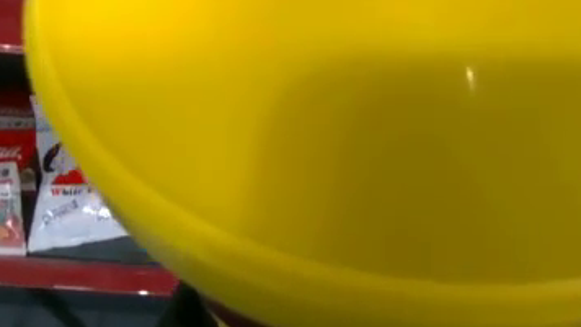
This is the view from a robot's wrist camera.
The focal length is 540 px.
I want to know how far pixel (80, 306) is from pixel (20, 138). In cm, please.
44.6 cm
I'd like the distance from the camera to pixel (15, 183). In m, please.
0.723 m
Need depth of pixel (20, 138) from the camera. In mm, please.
752 mm
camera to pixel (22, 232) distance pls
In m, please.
0.711 m
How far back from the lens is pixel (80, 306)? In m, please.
1.067 m
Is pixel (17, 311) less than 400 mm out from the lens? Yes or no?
No
